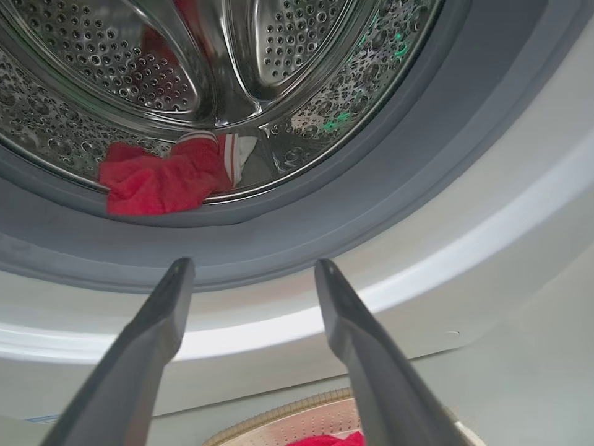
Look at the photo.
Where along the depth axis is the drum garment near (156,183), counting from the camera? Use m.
About 0.187 m.

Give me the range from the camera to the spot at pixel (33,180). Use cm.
About 16.8 cm.

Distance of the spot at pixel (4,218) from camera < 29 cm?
Yep.

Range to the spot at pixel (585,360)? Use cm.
About 47.6 cm.

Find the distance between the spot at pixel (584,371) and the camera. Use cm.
About 46.4 cm.

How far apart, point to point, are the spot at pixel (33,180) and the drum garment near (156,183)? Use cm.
About 7.5 cm.

